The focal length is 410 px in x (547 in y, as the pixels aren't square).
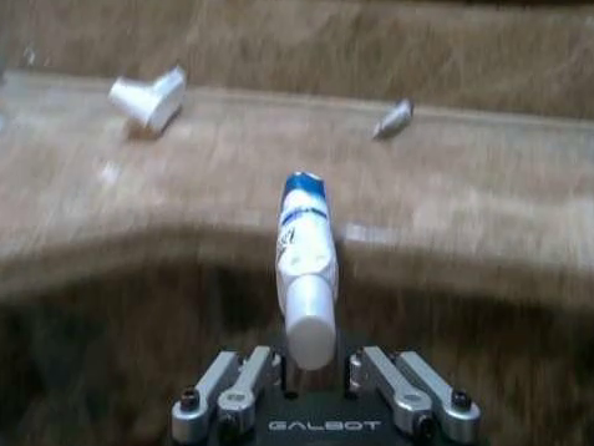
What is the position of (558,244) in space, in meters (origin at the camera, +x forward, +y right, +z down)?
(0.352, 0.226, 0.014)

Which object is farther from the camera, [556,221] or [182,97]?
[182,97]

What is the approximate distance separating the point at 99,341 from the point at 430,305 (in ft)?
1.01

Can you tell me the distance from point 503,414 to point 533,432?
0.03 m

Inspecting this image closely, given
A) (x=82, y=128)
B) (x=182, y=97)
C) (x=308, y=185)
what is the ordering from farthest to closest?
(x=182, y=97) → (x=82, y=128) → (x=308, y=185)

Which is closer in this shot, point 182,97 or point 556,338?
point 556,338

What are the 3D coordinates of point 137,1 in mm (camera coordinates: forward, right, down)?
(682, -275, -285)

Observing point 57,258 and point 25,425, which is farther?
point 25,425

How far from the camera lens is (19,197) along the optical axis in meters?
0.37

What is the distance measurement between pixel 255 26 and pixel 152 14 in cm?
18.3

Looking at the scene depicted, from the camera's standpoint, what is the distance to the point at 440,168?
474 millimetres

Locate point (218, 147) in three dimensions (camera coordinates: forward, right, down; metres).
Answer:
(0.496, -0.097, -0.070)

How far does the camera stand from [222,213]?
36.7 cm

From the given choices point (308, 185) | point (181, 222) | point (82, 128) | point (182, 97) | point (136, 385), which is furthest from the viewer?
point (182, 97)

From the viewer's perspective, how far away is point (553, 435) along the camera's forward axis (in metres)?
0.42

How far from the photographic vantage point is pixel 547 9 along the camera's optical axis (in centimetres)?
60.8

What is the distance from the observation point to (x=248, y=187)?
0.41 meters

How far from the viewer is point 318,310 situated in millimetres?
207

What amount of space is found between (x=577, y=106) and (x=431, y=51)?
235mm

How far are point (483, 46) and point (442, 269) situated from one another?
0.40 meters

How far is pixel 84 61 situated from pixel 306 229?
64.7cm

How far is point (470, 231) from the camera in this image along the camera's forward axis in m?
0.36

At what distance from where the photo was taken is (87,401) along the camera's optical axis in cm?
40.3
